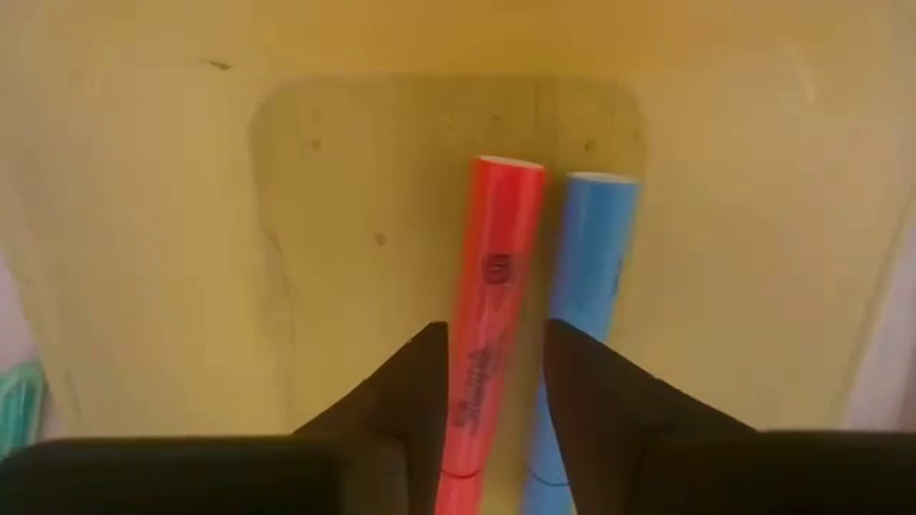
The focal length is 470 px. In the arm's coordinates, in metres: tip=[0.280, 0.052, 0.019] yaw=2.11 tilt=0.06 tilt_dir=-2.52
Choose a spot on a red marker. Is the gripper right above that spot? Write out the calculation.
Red marker: at (491, 272)
Where the gripper would land: (495, 317)
Gap right in the picture ≈ -0.001 m
Gap up in the picture ≈ 0.012 m
Picture right, in the arm's axes = (cos(yaw), sin(yaw)) = (cos(2.11), sin(2.11)) = (-0.513, 0.858)
Picture up, in the arm's axes = (-sin(yaw), cos(yaw)) = (-0.858, -0.513)
Move = gap right × picture right + gap up × picture up = -0.001 × (-0.513, 0.858) + 0.012 × (-0.858, -0.513) = (-0.010, -0.007) m
Goal = tip + move = (0.280, 0.052) + (-0.010, -0.007) = (0.270, 0.045) m
Distance to move = √((-0.010)² + (-0.007)²) = 0.012 m
Lined up (within 0.02 m)? 0.012 < 0.02, so yes
